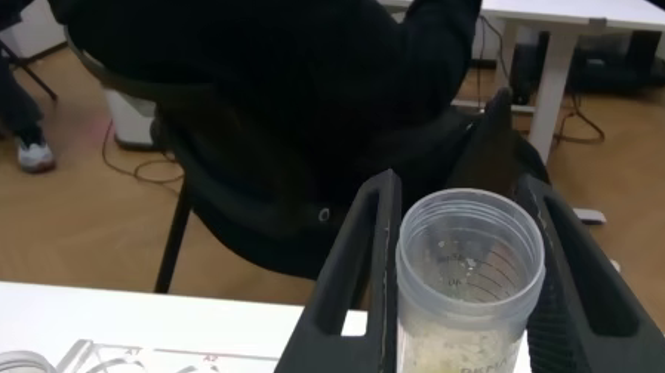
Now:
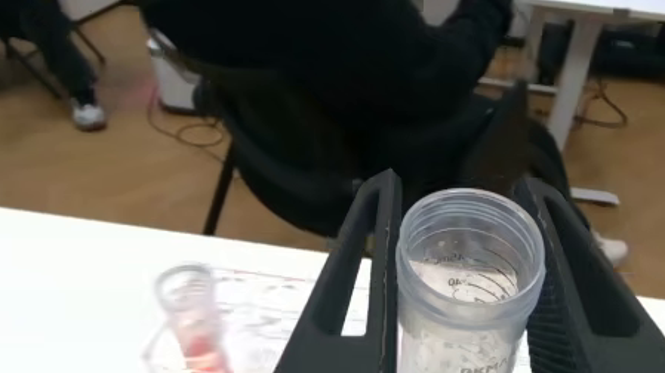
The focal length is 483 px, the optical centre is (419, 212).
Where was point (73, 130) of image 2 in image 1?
[17, 173]
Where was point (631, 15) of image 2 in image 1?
[608, 24]
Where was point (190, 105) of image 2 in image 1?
[148, 140]
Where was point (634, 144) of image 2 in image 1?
[614, 159]
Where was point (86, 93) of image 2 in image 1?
[33, 133]
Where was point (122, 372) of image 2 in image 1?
out of view
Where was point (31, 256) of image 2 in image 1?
out of view
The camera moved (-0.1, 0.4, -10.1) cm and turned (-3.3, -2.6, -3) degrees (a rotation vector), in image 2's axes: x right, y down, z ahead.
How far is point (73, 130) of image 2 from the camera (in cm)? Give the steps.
Match in image 1: (17, 173)
Lens distortion: small
Without the rotation = (17, 173) rotated by (3.3, 2.6, 3) degrees = (53, 127)
Shift in x = 53 - 73 = -20 px
Pixels from centre = 53 - 419 = -366 px
Depth = (focal length * move right - pixels from centre * move ahead) / shift = (483 * (-0.1) - (-366) * (-10.1)) / (-20) = (-48.3 - 3696.6) / (-20) = -3744.9 / (-20) = 187.2 cm
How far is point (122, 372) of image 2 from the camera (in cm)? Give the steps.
Match in image 1: out of view, so can't triangulate
Depth ≈ 34.7 cm
